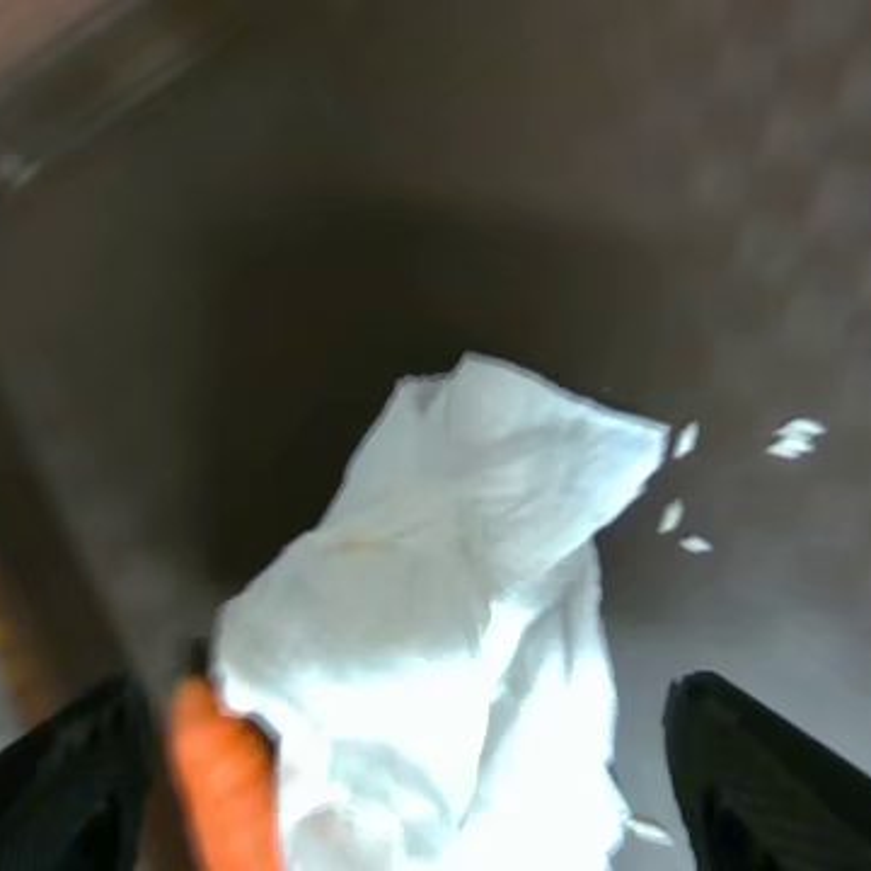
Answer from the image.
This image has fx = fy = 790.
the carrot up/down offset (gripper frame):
down: 5.4 centimetres
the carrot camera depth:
15.6 centimetres
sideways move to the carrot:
left: 3.6 centimetres
